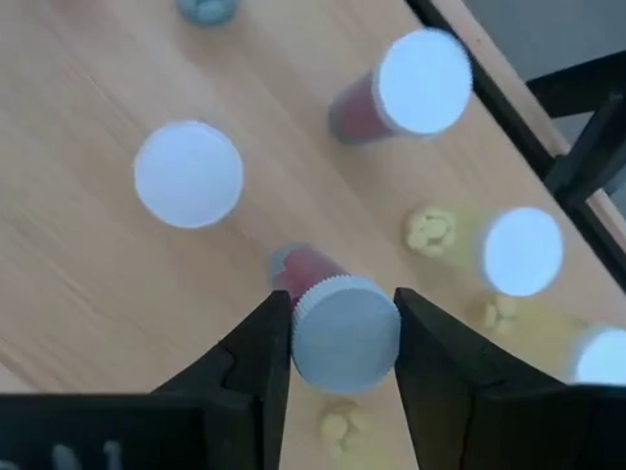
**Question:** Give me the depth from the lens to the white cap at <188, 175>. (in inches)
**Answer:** about 4.0 in

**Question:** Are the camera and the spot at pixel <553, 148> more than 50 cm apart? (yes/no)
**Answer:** no

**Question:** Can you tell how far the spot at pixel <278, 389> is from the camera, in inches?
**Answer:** about 3.6 in

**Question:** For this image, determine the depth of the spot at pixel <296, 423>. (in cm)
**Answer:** about 18.3 cm

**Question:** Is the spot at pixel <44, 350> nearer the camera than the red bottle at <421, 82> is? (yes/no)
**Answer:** no

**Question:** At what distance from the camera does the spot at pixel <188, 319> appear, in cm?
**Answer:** about 16.8 cm

